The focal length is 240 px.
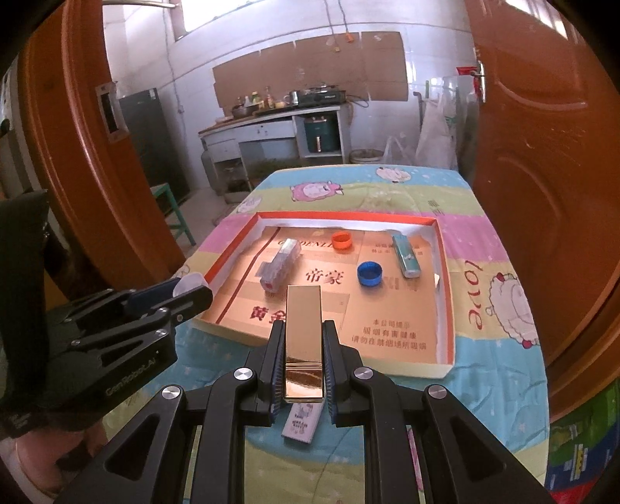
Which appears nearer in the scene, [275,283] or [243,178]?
[275,283]

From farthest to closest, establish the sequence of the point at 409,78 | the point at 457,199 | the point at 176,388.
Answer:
the point at 409,78
the point at 457,199
the point at 176,388

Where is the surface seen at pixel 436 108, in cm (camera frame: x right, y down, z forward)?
(75.2, -89.9, 100.2)

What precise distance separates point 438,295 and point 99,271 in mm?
450

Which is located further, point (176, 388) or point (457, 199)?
point (457, 199)

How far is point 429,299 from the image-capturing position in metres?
0.245

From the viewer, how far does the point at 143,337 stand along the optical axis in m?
0.099

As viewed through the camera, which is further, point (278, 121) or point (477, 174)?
point (278, 121)

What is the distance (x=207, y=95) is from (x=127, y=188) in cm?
241.9

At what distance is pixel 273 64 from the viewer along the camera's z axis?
1547mm

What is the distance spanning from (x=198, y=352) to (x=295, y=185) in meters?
0.443

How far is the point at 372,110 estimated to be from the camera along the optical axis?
1.619 meters

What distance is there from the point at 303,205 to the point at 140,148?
242.7 cm

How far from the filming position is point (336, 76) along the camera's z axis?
1516 millimetres

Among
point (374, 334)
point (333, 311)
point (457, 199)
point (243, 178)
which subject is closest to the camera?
point (374, 334)

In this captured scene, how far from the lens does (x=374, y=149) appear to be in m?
1.819

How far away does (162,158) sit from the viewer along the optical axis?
214.8 cm

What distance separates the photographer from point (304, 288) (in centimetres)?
12.6

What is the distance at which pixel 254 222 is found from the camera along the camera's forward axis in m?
0.403

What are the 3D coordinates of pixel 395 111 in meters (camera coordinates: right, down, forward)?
(0.733, -1.263, 1.563)

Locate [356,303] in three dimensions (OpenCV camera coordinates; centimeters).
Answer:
(5.7, 4.3, 26.2)

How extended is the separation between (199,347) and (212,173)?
7.432 ft

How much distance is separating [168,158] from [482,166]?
2.870m
